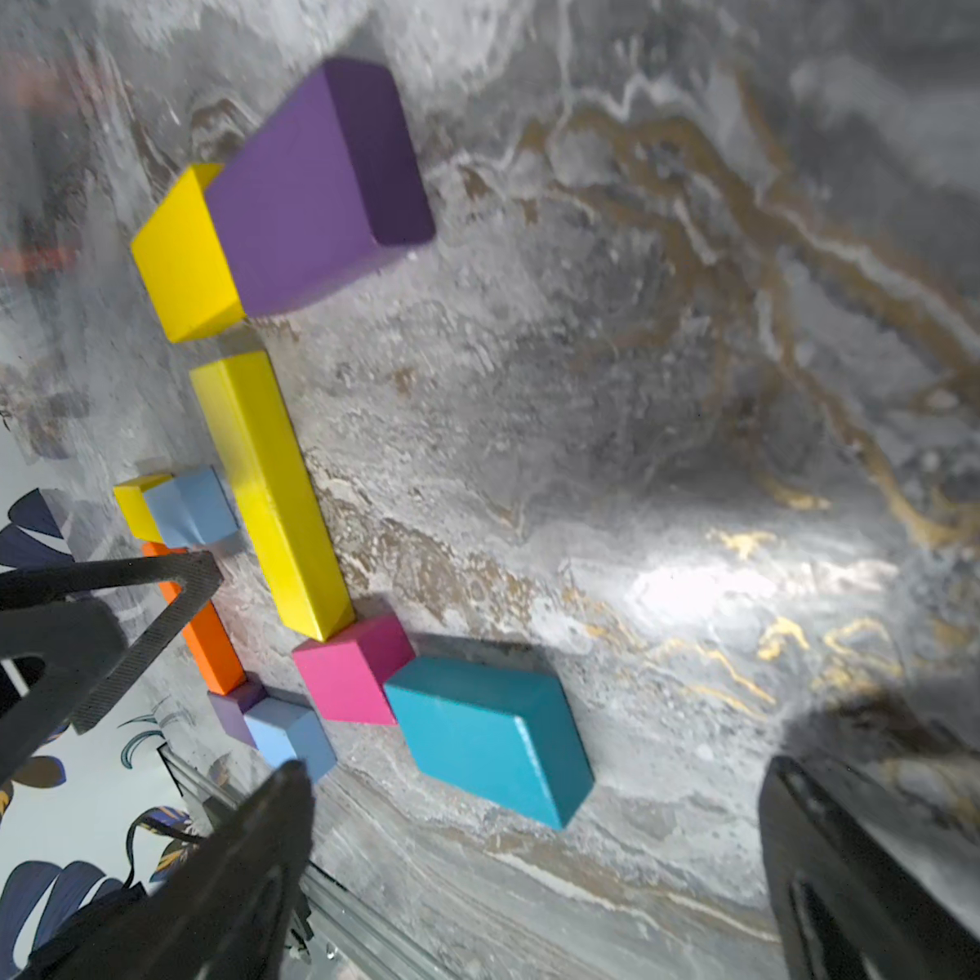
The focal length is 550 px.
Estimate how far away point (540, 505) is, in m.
0.12
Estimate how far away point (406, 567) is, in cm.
16.1
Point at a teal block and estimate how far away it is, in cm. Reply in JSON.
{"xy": [486, 729], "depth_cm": 13.3}
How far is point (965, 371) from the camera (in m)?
0.07
